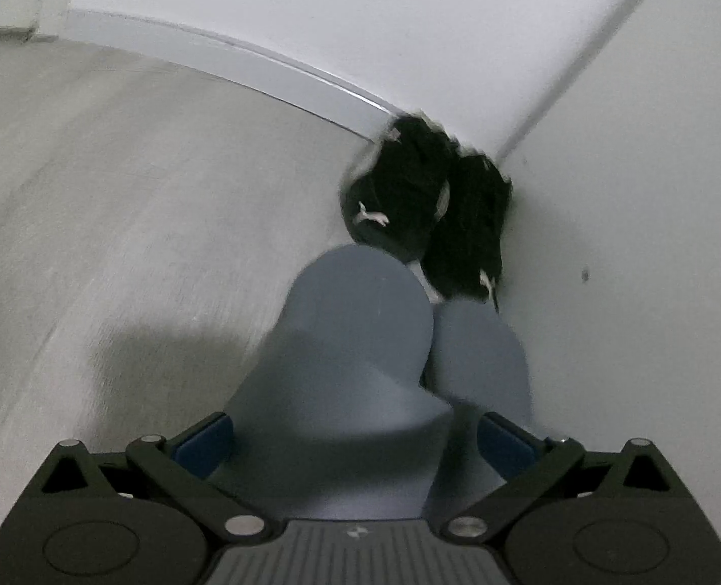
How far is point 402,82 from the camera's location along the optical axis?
0.46 metres

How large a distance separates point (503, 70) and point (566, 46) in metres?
0.11

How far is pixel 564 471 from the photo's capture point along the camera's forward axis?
0.07 metres

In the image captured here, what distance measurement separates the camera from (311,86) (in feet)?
1.47

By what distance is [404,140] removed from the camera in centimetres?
39.4

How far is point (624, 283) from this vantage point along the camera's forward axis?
0.26m

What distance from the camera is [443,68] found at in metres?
0.44

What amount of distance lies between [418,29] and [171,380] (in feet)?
1.57

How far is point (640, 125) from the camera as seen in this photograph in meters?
0.28

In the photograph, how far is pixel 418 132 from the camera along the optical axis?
0.41 m

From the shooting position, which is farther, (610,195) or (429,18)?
(429,18)

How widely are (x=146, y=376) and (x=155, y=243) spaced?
10.1cm

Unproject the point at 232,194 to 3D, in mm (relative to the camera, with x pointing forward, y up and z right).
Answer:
(301, 84, -108)

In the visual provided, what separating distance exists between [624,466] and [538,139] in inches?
19.19

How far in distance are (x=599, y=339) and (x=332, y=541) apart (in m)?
0.29

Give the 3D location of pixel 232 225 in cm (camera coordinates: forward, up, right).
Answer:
(28.1, 5.3, -10.0)

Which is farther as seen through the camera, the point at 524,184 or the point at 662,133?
the point at 524,184

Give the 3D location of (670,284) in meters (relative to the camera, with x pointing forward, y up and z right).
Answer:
(0.212, 0.010, 0.231)

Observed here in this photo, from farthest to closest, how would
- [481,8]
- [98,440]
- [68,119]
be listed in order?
[481,8]
[68,119]
[98,440]

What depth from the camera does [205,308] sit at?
23.0 cm

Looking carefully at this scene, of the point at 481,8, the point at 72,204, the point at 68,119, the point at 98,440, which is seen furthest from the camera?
the point at 481,8

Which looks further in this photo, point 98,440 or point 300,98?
point 300,98

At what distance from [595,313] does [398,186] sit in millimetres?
219
